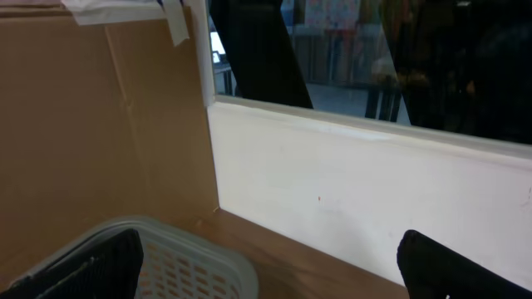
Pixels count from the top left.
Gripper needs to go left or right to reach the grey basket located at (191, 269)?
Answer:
left
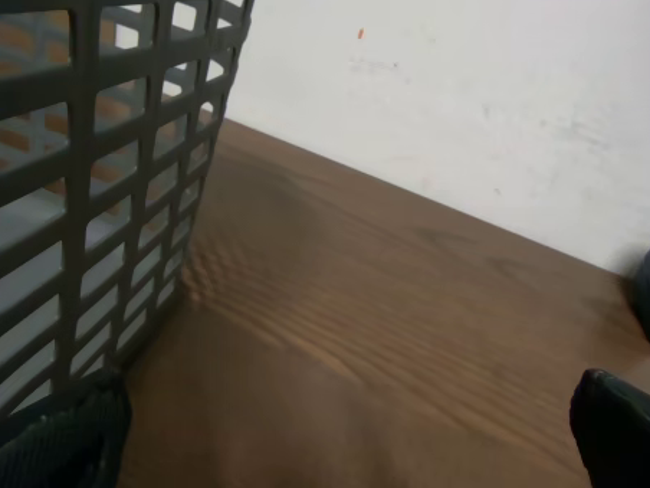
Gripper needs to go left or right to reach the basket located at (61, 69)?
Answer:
left
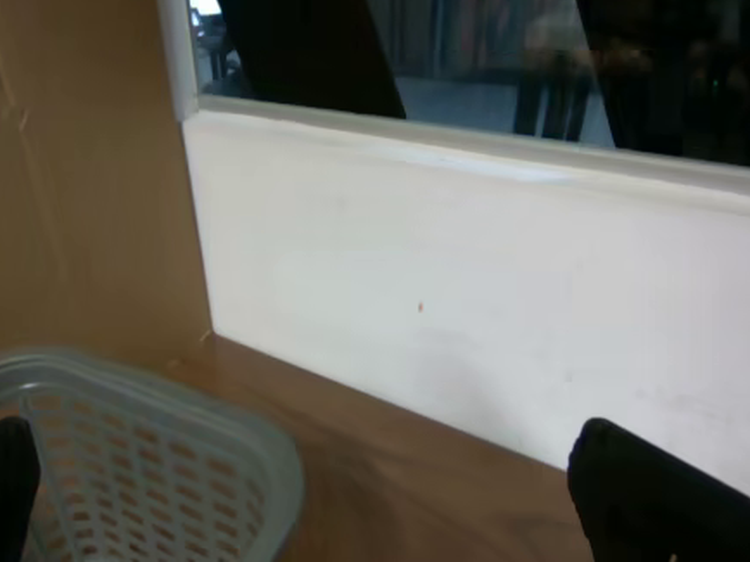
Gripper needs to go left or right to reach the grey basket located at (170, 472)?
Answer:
left
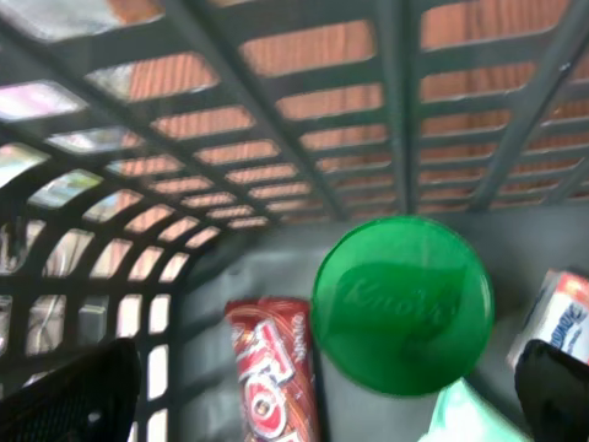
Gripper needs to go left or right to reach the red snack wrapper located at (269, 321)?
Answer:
left
